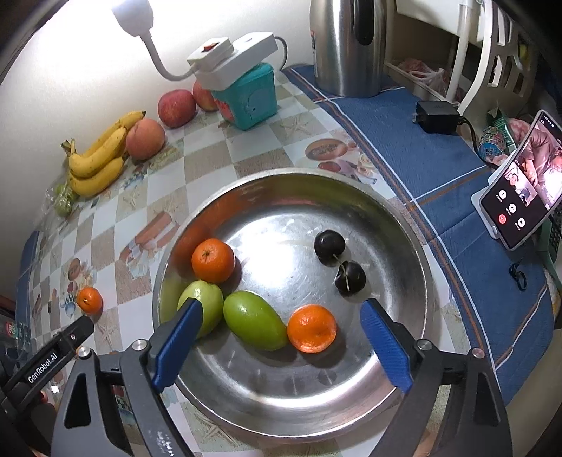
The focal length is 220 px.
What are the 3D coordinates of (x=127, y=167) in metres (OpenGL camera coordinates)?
(-0.288, 0.141, -0.315)

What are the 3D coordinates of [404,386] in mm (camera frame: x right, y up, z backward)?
(45, -52, -55)

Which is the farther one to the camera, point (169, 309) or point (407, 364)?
point (169, 309)

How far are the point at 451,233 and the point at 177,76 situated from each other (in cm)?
34.0

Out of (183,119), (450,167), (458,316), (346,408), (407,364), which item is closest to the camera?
(407,364)

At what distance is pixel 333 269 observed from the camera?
0.19 meters

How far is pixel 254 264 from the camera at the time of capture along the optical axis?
202mm

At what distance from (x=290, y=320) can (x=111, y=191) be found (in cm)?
36.8

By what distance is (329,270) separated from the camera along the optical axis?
0.618 feet

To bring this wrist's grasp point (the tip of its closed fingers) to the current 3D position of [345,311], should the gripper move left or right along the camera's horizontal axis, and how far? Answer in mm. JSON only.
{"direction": "right", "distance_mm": 55}

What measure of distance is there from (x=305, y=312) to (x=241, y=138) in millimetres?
246

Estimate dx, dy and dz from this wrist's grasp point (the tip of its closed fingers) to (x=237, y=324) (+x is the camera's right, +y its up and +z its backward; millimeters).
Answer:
(-33, -25, -20)

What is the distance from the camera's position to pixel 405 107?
0.27 metres

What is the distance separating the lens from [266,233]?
21.1 centimetres

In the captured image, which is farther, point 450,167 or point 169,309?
point 450,167

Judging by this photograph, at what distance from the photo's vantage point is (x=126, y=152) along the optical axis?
311 mm

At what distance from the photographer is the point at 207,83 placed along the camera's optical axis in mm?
199

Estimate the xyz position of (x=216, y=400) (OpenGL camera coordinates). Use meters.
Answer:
(-0.052, -0.130, -0.136)

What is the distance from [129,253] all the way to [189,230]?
0.12 meters

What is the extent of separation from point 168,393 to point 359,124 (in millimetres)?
407

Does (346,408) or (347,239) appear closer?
(346,408)

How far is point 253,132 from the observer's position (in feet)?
0.92

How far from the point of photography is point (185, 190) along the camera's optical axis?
0.25 meters

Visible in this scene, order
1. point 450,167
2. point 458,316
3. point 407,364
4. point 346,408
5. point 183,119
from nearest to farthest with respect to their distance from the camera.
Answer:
point 407,364
point 346,408
point 458,316
point 450,167
point 183,119

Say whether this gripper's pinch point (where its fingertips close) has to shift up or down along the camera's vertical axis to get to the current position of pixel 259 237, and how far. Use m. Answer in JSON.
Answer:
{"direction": "up", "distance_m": 0.040}

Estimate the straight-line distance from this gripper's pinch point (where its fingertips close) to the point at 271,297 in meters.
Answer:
0.06

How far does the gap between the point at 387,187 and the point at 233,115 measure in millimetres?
224
